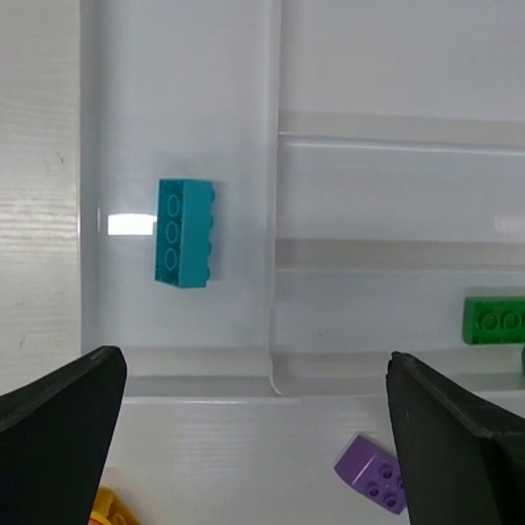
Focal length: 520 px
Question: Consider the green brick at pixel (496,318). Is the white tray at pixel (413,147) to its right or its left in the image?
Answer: left

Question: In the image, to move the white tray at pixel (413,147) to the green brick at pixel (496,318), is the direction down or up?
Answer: down

